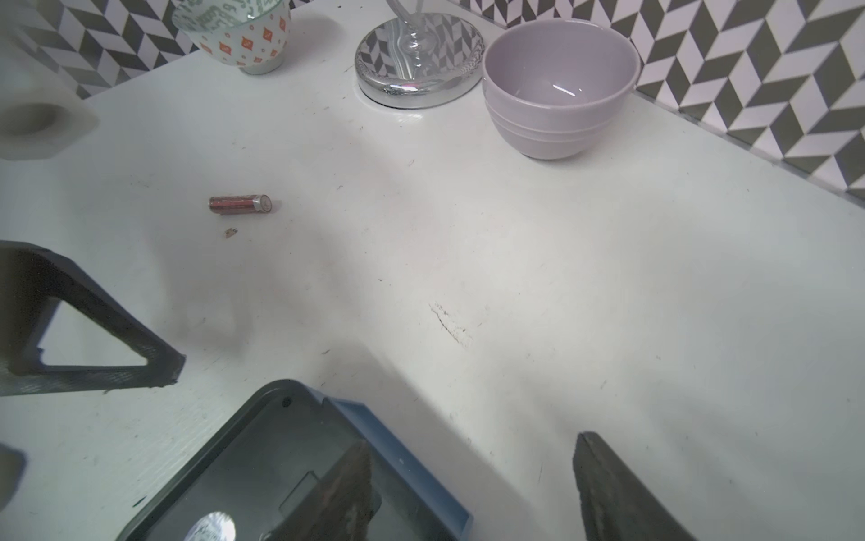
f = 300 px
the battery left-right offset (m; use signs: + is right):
-0.185
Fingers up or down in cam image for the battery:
up
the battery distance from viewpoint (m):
0.273
